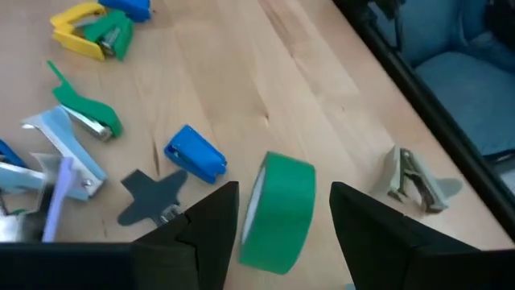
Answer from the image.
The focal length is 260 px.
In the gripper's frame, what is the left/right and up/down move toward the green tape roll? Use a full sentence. You point straight at the green tape roll after moving 1 mm to the left and 4 mm down.
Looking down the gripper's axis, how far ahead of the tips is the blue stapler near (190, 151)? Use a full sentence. Along where the gripper points, the separation between its tips and the blue stapler near (190, 151) is 49 mm.
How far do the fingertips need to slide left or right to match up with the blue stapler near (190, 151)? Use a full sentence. Seen from the wrist camera, the blue stapler near (190, 151) is offset from the fingertips by 52 mm to the left.
